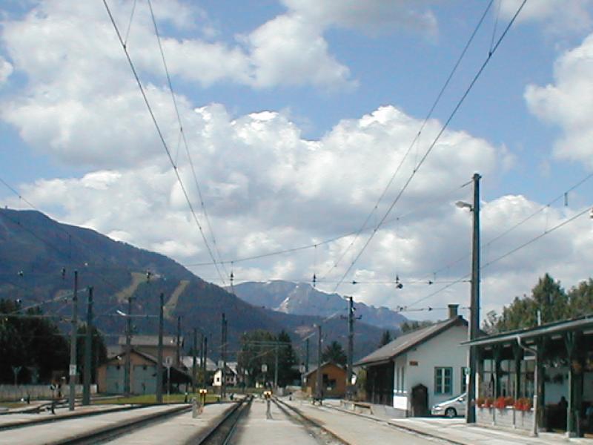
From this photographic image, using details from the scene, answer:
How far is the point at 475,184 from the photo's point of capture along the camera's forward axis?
40312mm

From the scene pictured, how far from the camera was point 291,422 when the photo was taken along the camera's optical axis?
44688 millimetres

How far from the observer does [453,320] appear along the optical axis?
54.9 meters

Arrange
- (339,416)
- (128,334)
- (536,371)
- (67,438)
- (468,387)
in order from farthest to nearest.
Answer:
(128,334)
(339,416)
(468,387)
(536,371)
(67,438)

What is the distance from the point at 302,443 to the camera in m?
28.8

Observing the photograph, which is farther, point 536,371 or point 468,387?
point 468,387

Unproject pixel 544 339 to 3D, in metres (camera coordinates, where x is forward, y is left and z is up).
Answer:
(32.56, -7.89, -3.71)

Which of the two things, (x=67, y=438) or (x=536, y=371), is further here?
(x=536, y=371)

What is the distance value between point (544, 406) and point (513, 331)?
354cm

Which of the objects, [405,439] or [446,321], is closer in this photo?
[405,439]

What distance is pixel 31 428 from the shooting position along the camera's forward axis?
33906 millimetres

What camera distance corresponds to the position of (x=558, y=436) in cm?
3164

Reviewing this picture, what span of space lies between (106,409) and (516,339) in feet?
95.1

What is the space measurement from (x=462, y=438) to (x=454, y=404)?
1982 cm

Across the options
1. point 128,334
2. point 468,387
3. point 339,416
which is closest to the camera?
point 468,387

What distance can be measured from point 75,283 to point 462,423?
23440 mm

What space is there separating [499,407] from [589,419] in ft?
25.5

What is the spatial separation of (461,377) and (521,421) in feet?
66.5

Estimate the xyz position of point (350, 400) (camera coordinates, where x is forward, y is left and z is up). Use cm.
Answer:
(7775, -408, -1354)

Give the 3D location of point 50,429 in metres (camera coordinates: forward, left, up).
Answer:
(32.88, 7.89, -6.65)

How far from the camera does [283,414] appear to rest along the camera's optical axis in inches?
2169

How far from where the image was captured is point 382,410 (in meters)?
58.2

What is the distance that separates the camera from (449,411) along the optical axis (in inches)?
2019
